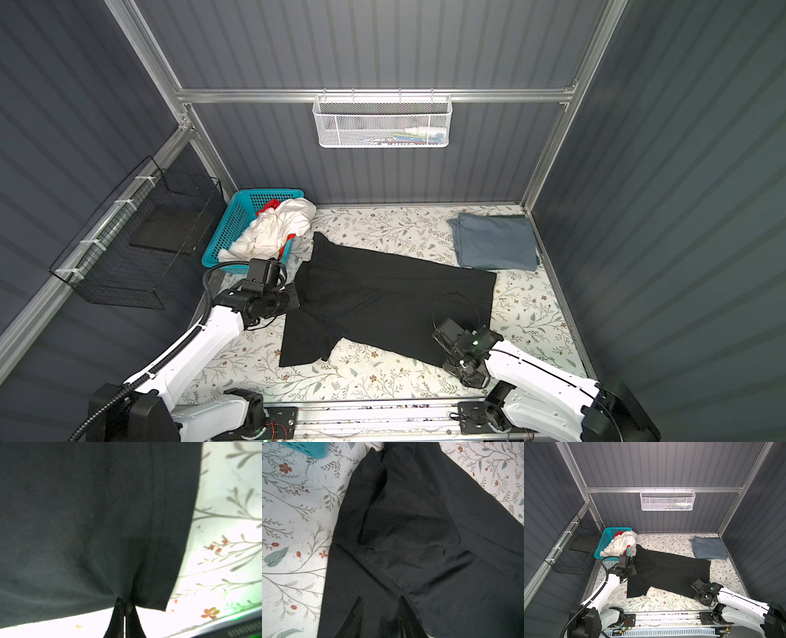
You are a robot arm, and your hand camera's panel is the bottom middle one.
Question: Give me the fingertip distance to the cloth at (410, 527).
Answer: 12.6 centimeters

